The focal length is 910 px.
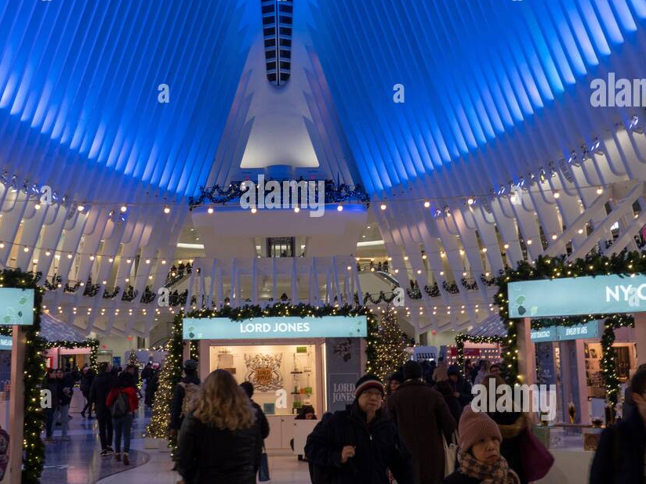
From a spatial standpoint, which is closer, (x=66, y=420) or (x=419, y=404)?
(x=419, y=404)

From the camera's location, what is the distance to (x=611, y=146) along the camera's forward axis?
837 inches

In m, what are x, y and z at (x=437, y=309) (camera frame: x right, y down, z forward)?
(4.66, 2.78, 37.47)

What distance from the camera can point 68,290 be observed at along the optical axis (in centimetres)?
3075

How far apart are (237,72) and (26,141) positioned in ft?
62.8

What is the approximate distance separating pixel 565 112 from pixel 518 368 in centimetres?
1380

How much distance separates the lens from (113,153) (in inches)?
1178

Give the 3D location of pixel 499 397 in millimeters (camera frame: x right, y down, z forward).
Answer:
(1427, 1264, 7460)

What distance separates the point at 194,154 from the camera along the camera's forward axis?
38412 millimetres

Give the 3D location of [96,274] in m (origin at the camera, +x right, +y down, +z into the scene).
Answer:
(-8.32, 1.20, 33.05)

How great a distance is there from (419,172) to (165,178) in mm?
10060

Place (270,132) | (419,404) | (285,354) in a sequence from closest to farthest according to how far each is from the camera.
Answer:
1. (419,404)
2. (285,354)
3. (270,132)

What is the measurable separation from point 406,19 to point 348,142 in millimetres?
15257

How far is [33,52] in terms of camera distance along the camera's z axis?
70.3ft

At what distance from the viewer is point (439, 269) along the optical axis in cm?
3506

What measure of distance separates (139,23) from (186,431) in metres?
23.8

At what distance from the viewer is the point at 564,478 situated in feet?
24.7

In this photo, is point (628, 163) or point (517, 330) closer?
point (517, 330)

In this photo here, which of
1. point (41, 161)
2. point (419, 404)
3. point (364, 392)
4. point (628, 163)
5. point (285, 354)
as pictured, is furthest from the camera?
point (41, 161)

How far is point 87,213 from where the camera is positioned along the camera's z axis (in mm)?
30135

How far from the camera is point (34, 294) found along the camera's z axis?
28.6 ft

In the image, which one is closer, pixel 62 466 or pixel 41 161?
pixel 62 466

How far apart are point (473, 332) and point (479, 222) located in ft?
14.6
